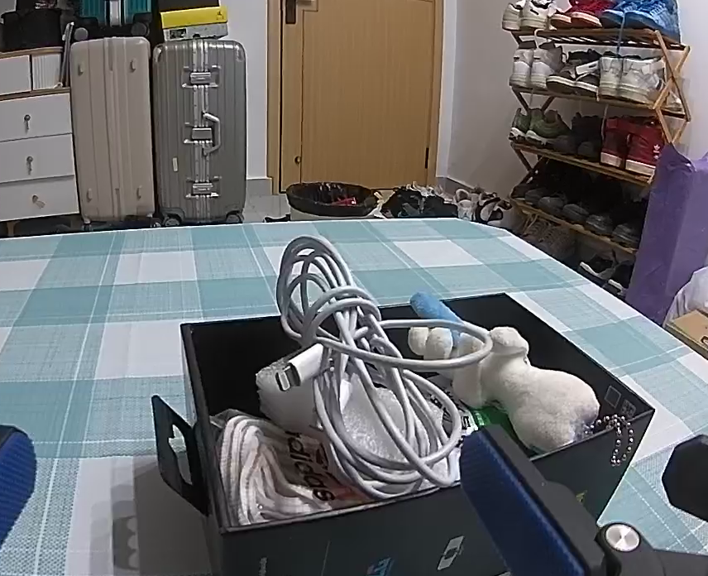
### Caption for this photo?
Open box of odds and ends on checked cloth

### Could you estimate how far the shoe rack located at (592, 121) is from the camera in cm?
I'd estimate 154.3 cm.

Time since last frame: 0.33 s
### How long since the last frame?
It has been 0.33 s since the last frame.

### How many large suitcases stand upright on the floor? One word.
Two

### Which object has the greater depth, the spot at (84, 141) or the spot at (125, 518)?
I'd go with the spot at (84, 141).

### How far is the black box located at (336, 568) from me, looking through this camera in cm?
It's about 13.9 cm away.

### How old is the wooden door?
I can't tell the door's age from a photo.

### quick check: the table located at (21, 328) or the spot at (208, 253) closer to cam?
It looks like the table located at (21, 328) is nearer.

